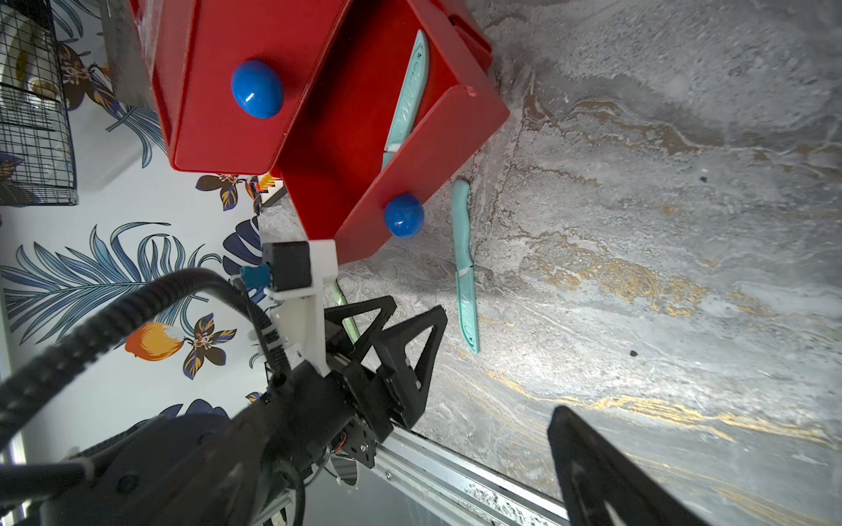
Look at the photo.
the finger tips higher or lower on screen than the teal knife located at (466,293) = Lower.
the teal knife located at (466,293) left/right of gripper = Right.
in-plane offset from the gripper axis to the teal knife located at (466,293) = Right 6 centimeters, then down 8 centimeters.
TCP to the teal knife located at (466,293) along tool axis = 20 centimeters.
